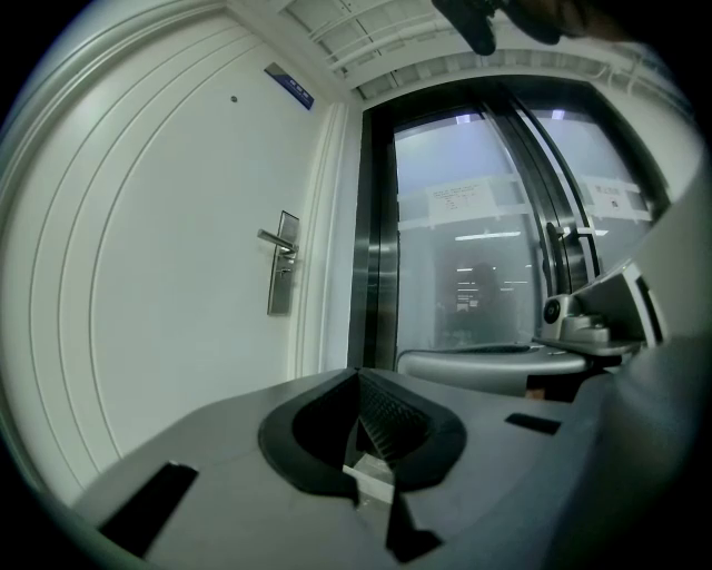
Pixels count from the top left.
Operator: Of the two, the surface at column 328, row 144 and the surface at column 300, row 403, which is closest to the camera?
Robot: the surface at column 300, row 403
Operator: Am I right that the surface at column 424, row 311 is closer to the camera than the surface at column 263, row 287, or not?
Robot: nope
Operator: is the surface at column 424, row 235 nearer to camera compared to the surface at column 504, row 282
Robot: nope
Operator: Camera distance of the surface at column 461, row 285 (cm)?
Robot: 61.4 cm
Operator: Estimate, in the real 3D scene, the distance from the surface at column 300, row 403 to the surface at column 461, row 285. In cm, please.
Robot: 71.2 cm
